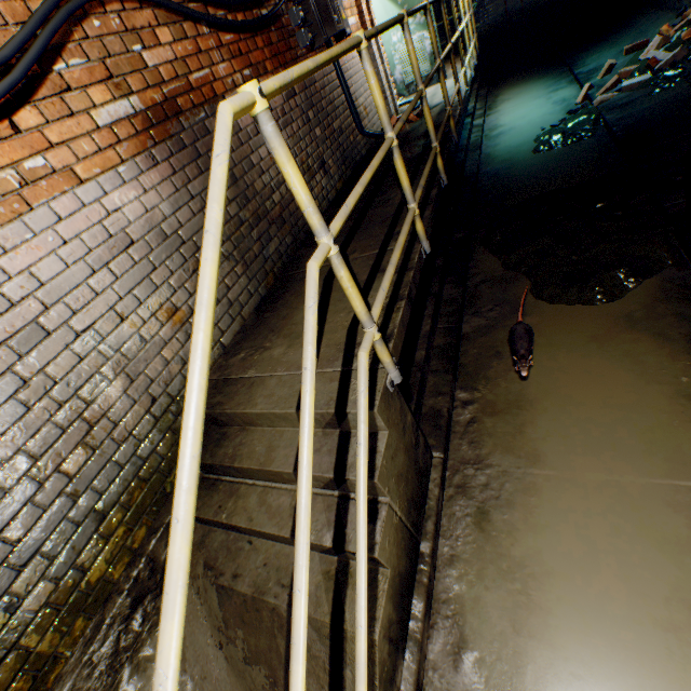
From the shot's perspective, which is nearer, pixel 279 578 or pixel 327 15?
pixel 279 578

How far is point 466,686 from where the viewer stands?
1.54m

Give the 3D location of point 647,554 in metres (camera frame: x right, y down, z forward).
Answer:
(1.39, 0.97, 1.60)

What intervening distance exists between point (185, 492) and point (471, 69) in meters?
8.48

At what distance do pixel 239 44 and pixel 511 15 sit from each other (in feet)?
41.6

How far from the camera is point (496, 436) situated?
2299mm

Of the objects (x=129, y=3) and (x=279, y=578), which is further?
(x=129, y=3)

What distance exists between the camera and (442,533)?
202 cm

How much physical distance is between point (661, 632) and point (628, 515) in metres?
0.46

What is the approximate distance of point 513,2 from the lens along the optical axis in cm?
1070

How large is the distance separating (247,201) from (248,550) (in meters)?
2.63

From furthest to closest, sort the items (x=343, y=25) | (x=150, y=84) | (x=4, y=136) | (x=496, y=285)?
(x=343, y=25) → (x=496, y=285) → (x=150, y=84) → (x=4, y=136)

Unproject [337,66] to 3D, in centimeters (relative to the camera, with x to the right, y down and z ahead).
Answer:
(-11, -370, 457)

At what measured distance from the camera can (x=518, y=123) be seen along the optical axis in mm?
6359

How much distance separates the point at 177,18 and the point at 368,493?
3.41 meters

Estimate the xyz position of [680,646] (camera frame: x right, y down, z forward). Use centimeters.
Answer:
(133, 119, 137)

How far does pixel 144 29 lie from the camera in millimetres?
2230

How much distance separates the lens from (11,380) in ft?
5.12

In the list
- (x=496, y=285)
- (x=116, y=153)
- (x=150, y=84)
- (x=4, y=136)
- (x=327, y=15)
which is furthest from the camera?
(x=327, y=15)

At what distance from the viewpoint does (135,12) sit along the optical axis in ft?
7.15

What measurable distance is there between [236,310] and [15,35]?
179cm

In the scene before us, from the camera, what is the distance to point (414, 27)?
6652mm

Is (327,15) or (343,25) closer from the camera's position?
(327,15)
